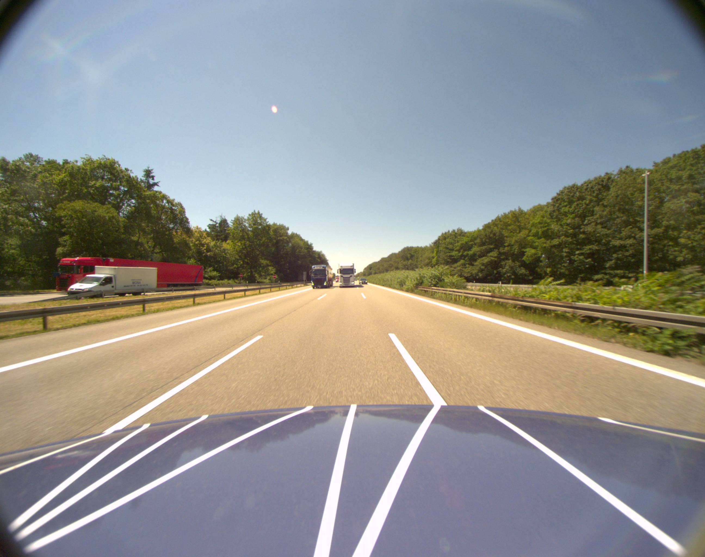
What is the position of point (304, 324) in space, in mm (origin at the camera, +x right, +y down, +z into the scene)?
(-1811, 1575, 9133)

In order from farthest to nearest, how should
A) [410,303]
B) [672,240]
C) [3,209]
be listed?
[672,240], [3,209], [410,303]

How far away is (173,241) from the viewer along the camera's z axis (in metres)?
45.5

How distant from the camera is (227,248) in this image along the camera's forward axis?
227 feet

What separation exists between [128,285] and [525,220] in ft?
241

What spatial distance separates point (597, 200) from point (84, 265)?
75.6 meters

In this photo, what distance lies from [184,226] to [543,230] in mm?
69881

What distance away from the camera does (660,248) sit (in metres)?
36.2

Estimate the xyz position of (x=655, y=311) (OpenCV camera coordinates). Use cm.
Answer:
(654, 66, 536)

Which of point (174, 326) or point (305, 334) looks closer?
point (305, 334)

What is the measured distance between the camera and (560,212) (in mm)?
49197

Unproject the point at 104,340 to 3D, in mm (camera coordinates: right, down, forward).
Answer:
(-7251, 1730, 7182)

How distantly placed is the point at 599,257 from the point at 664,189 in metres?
13.6

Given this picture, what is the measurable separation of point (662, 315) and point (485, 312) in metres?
5.38

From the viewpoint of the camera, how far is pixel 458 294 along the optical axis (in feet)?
47.3

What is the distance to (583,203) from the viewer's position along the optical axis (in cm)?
4519

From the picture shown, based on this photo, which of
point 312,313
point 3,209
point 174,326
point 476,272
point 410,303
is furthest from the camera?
point 476,272

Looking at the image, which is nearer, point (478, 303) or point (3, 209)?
point (478, 303)

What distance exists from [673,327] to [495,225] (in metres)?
71.5

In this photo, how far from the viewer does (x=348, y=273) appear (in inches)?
1525

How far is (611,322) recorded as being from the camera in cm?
578

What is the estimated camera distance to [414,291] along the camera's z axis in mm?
23423

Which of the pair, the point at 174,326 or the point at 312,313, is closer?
the point at 174,326
